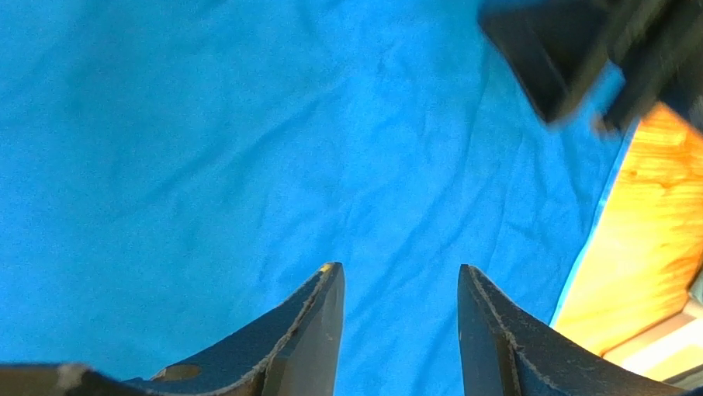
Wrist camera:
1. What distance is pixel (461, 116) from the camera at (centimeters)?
I'd say 30.6 centimeters.
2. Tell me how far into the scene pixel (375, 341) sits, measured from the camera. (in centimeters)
Approximately 32.8 centimeters.
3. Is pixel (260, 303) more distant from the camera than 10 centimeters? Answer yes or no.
Yes.
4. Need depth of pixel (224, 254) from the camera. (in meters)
I'd say 0.262 meters.
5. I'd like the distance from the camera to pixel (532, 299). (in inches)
I'd estimate 15.5 inches.
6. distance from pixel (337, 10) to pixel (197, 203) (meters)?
It's about 0.115 meters.
